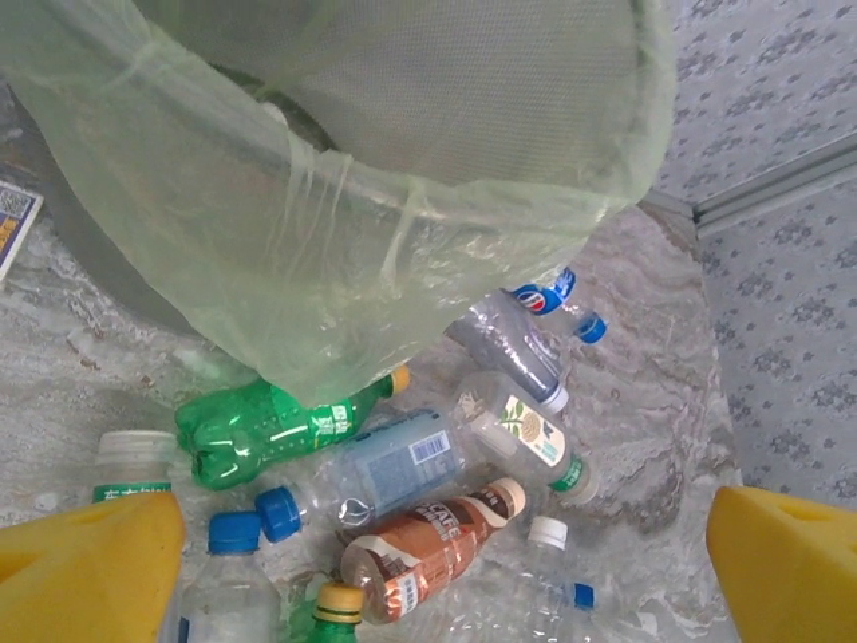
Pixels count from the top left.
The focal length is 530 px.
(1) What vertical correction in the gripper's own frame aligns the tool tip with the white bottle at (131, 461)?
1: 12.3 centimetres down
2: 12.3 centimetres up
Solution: 1
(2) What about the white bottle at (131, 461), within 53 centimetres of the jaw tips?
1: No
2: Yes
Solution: 2
